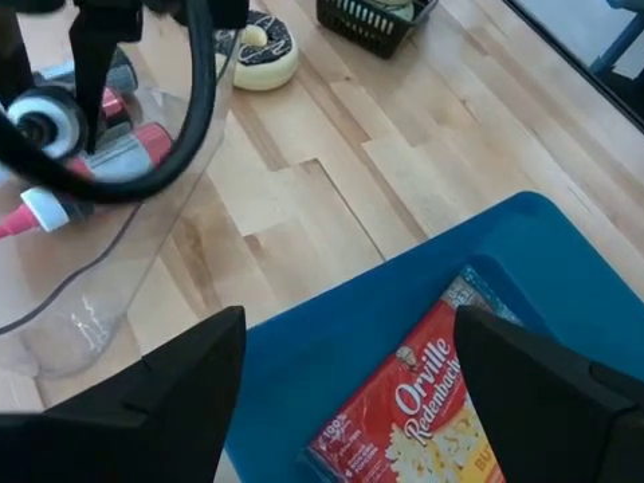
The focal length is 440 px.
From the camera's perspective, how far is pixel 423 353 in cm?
27.0

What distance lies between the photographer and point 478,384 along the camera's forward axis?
0.10m

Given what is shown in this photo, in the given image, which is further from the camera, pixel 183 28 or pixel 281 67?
pixel 183 28

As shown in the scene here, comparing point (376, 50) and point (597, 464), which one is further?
point (376, 50)

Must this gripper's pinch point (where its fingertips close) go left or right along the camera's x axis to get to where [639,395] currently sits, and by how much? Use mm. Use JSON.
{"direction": "right", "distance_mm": 38}

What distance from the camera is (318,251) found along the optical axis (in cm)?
31.5

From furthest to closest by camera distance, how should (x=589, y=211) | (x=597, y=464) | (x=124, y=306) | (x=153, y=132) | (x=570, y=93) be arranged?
1. (x=570, y=93)
2. (x=589, y=211)
3. (x=153, y=132)
4. (x=124, y=306)
5. (x=597, y=464)

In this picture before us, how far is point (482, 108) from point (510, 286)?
0.651 ft

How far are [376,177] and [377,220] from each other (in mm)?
43

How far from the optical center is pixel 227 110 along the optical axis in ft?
1.18

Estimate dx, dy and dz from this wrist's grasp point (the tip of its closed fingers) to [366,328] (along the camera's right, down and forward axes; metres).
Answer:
(0.022, 0.038, 0.180)

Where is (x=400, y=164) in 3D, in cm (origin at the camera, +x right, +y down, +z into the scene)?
(6.7, -6.6, 37.4)

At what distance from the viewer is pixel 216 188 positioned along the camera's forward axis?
1.057ft

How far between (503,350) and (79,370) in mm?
239

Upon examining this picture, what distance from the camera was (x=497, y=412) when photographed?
0.09 metres

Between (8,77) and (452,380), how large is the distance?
286mm

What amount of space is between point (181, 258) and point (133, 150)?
0.251 ft

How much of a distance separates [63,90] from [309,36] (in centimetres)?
28.8

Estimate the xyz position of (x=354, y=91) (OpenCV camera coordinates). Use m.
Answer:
(0.030, -0.140, 0.408)

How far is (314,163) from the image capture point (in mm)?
355

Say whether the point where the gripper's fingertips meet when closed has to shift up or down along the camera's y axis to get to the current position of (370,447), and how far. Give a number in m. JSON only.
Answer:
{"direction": "down", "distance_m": 0.092}

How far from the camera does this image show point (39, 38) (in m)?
0.36

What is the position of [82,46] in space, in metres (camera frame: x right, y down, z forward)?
(-0.109, -0.089, 0.195)

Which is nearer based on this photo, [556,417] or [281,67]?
[556,417]

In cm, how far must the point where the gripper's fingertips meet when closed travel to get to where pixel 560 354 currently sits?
4.7

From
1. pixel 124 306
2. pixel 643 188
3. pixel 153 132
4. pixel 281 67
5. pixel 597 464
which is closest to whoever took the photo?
pixel 597 464

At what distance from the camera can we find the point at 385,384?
10.04 inches
